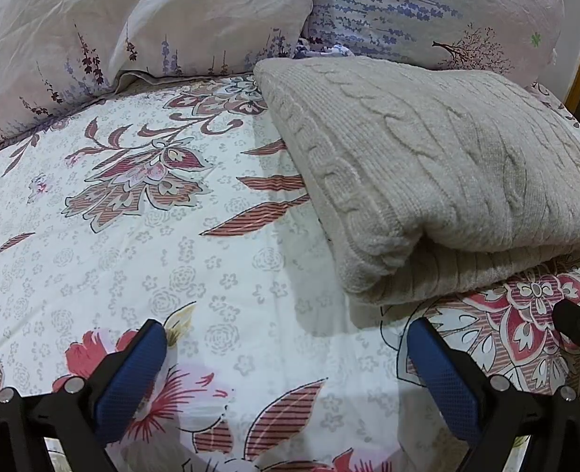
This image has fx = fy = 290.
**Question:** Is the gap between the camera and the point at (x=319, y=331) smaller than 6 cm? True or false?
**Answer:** False

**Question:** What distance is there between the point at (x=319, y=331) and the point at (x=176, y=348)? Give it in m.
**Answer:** 0.056

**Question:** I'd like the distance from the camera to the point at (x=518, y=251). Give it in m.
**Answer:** 0.112

